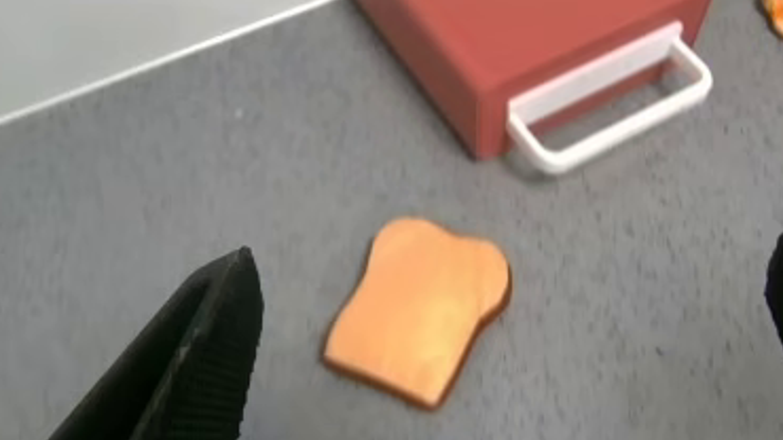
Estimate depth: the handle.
19.4 inches.
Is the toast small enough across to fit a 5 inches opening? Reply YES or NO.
YES.
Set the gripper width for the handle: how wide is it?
2.4 inches.
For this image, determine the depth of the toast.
17.1 inches.
